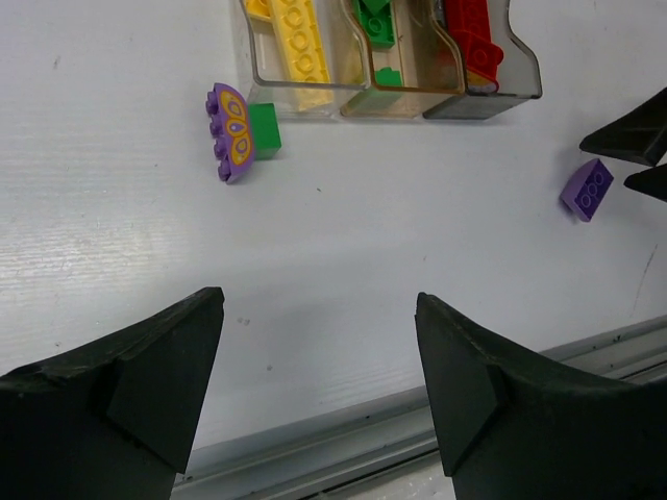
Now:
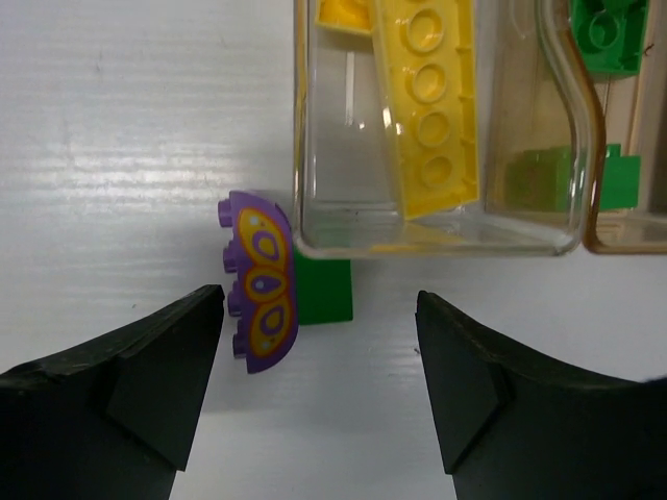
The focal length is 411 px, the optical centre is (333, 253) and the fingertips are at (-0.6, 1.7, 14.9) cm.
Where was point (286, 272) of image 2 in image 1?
[246, 122]
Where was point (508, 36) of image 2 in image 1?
[332, 20]
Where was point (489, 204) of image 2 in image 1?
[340, 106]
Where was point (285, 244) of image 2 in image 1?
[244, 108]
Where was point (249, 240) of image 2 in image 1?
[226, 105]
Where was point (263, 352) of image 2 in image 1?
[238, 162]
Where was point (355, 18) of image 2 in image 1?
[262, 12]
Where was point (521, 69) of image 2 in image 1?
[340, 33]
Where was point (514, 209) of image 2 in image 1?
[353, 109]
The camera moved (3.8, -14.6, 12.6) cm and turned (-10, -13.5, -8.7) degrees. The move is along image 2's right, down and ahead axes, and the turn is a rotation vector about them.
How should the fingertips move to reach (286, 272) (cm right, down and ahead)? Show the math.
Same point in image 1: (246, 122)
Lens distortion: small
Corrected for the turn = (246, 122) rotated by (10, 13.5, 8.7) degrees = (369, 35)
Parallax in y = 35 - 272 = -237 px
Pixels from centre = 35 - 253 = -218 px
Depth = (focal length · move down - pixels from centre · move ahead) / parallax = (411 · (-14.6) - (-218) · 12.6) / (-237) = (-6000.6 - (-2746.8)) / (-237) = -3253.8 / (-237) = 13.7 cm
Right of the camera = (x - centre x) · depth / focal length = (286 - 333) · 13.7 / 411 = -1.6 cm
Down from the camera = (y - centre y) · depth / focal length = (272 - 253) · 13.7 / 411 = 0.6 cm
From the fingertips = (right, down, depth) - fingertips = (-1.6, 0.6, 13.7) - (-0.6, 1.7, 14.9) = (-1.0, -1.1, -1.2) cm
Between the fingers? maybe
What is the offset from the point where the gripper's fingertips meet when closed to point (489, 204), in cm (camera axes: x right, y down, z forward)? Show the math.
Same point in image 1: (340, 106)
Lens distortion: small
Corrected for the turn = (340, 106) rotated by (10, 13.5, 8.7) degrees = (475, 22)
Parallax in y = 22 - 204 = -182 px
Pixels from centre = 22 - 253 = -231 px
Depth = (focal length · move down - pixels from centre · move ahead) / parallax = (411 · (-14.6) - (-231) · 12.6) / (-182) = (-6000.6 - (-2910.6)) / (-182) = -3090 / (-182) = 17.0 cm
Right of the camera = (x - centre x) · depth / focal length = (489 - 333) · 17.0 / 411 = 6.5 cm
Down from the camera = (y - centre y) · depth / focal length = (204 - 253) · 17.0 / 411 = -2.0 cm
From the fingertips = (right, down, depth) - fingertips = (6.5, -2.0, 17.0) - (-0.6, 1.7, 14.9) = (7.1, -3.7, 2.1) cm
Between the fingers? no
